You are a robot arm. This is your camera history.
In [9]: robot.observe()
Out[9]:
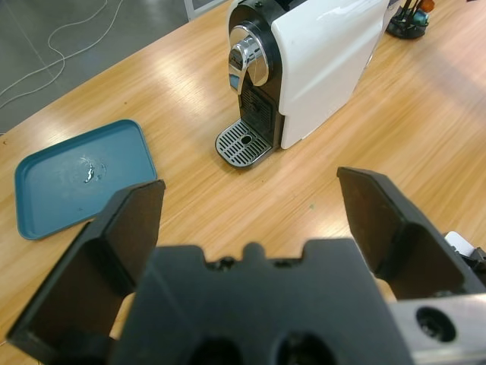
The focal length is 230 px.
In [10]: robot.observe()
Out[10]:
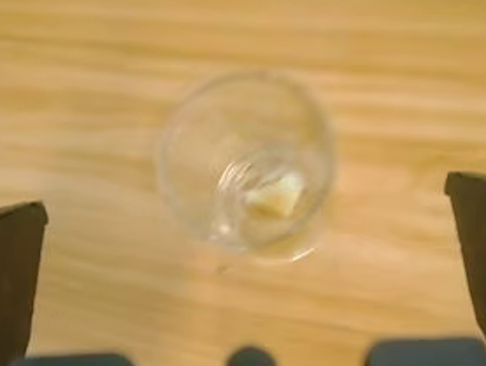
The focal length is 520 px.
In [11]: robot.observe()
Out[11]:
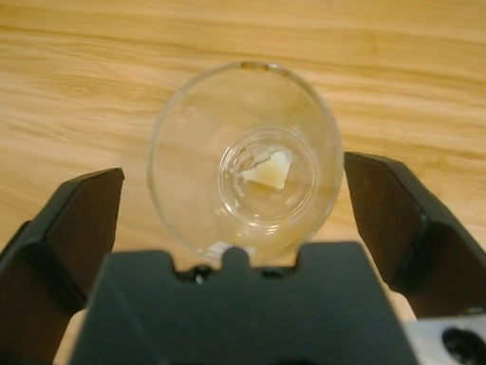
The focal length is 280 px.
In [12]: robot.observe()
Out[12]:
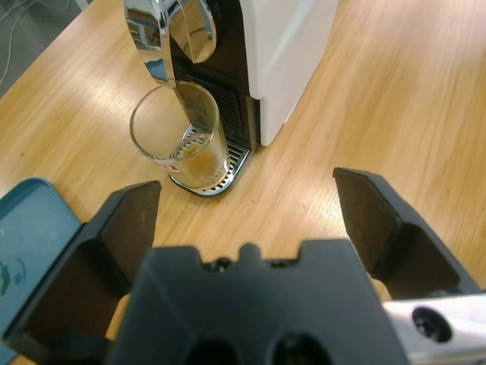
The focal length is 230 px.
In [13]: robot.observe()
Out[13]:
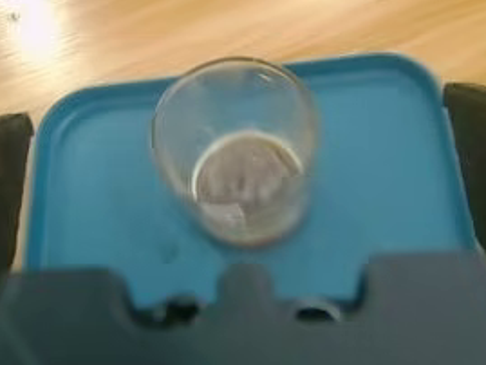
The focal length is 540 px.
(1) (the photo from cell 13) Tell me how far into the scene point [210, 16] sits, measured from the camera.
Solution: 0.349 m
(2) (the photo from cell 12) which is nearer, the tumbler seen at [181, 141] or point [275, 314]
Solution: point [275, 314]
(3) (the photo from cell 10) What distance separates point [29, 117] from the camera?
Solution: 0.346 m
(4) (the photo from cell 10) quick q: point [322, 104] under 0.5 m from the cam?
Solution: yes
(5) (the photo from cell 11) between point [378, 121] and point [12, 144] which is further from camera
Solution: point [12, 144]
